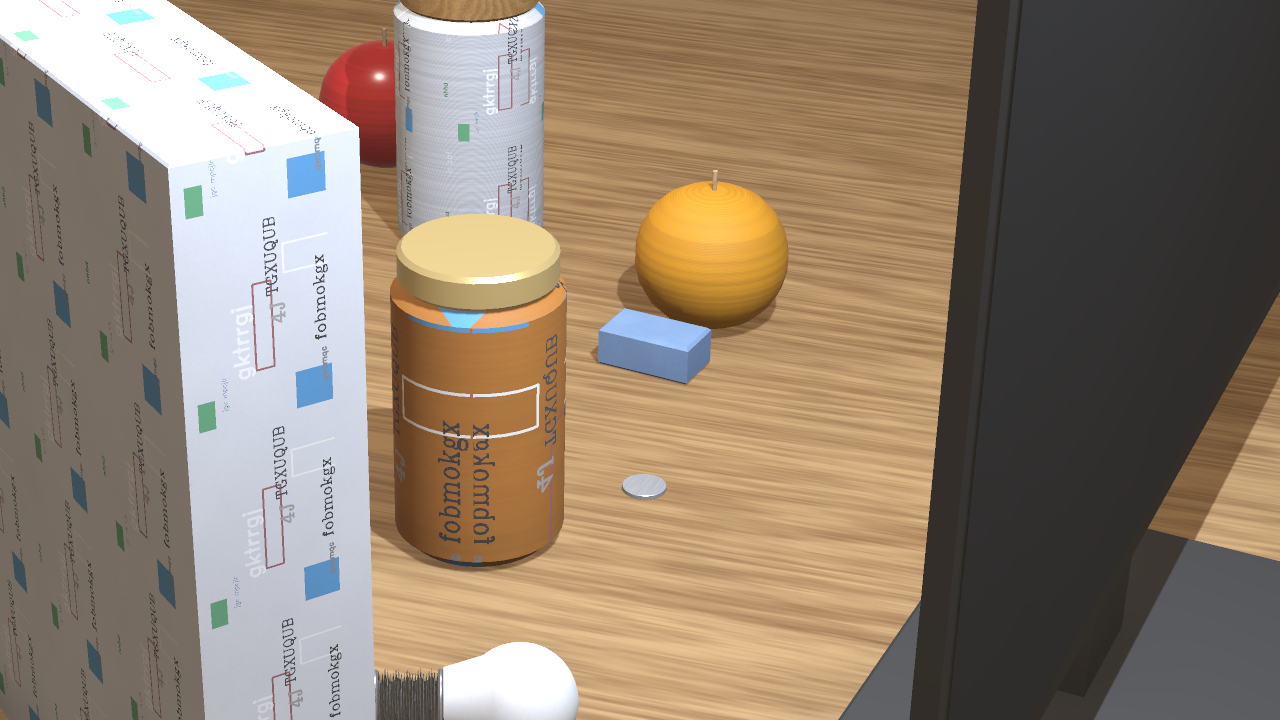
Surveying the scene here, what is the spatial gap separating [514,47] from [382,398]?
0.21m

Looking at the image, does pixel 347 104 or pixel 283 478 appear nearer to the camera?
pixel 283 478

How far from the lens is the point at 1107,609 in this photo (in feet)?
3.03

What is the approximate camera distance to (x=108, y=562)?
2.486 ft

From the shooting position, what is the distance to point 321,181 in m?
0.67

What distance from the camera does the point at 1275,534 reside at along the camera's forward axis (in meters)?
1.05

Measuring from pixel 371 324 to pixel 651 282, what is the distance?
144 millimetres

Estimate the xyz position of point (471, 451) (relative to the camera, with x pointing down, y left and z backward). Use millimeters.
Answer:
(37, 69, -975)

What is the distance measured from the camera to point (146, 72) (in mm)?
698

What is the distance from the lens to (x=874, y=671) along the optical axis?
0.93 m

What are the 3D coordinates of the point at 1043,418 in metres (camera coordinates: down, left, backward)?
(0.017, -0.117, -0.696)

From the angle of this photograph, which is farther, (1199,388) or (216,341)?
(1199,388)

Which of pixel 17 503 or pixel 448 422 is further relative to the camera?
pixel 448 422

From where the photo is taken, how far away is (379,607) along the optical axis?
978mm

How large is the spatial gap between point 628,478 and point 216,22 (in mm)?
665

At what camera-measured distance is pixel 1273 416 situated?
114.7cm

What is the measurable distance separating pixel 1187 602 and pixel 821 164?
498mm
